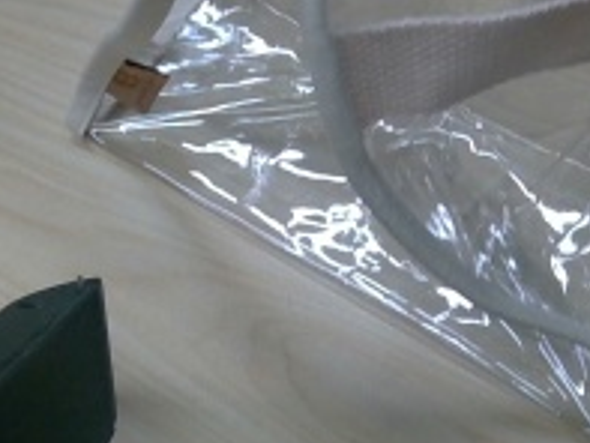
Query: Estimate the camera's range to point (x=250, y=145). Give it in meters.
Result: 0.279 meters
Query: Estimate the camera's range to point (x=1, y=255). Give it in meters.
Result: 0.265 meters
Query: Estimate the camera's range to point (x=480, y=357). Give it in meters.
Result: 0.223 meters
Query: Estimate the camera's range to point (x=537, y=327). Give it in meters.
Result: 0.221 meters
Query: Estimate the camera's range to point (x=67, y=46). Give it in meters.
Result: 0.322 meters
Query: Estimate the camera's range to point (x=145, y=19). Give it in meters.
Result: 0.322 meters
